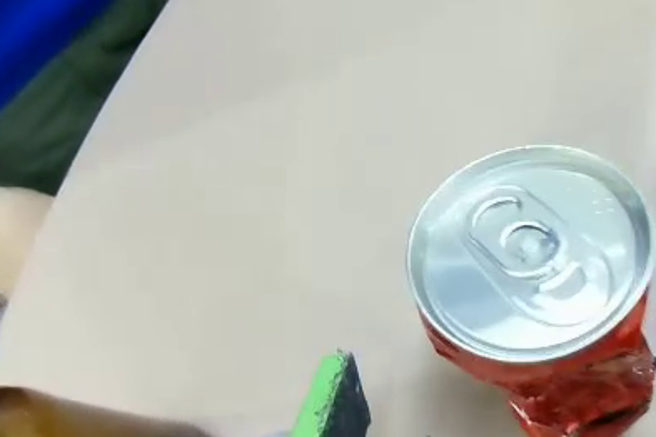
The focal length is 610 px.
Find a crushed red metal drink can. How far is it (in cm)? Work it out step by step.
Location: (531, 249)
Endpoints: (416, 301), (645, 301)
Apparent size = 645 - 416 = 229 px
Physical size ≈ 4.5 cm
Distance from the camera = focal length * physical size / apparent size = 610 * 4.5 / 229 = 12.0 cm
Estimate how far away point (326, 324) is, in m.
0.242
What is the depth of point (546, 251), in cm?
12.0
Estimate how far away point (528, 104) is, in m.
0.273
